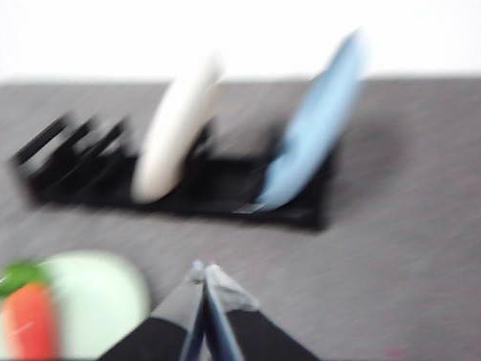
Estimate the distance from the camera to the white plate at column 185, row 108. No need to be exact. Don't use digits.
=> forty-one centimetres
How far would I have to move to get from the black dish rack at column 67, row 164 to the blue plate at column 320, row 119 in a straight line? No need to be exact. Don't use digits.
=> thirty-seven centimetres
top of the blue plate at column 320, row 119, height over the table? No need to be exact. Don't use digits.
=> nineteen centimetres
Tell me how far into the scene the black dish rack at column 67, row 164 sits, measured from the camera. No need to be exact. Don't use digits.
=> sixty centimetres
